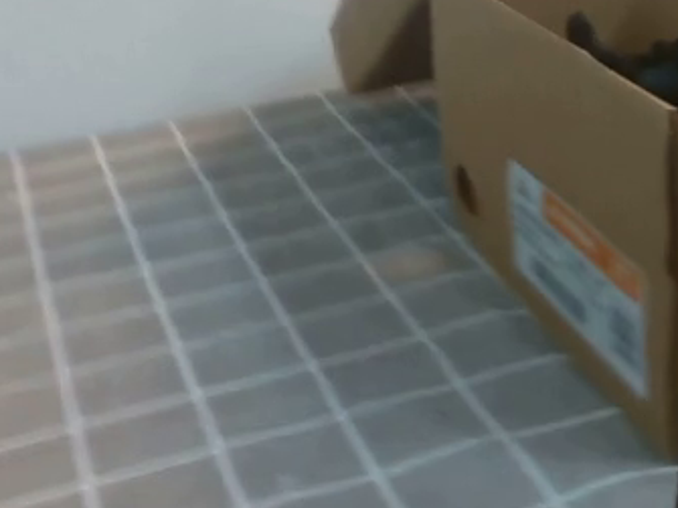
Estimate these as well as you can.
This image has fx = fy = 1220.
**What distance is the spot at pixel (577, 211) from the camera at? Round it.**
Somewhere near 44 cm.

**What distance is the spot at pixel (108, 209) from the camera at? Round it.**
Somewhere near 65 cm.

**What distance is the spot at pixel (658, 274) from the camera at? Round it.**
Somewhere near 39 cm.

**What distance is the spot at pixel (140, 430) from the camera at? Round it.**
Somewhere near 47 cm.

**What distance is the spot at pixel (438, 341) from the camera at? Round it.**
Somewhere near 50 cm.

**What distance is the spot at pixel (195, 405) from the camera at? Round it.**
Somewhere near 48 cm.

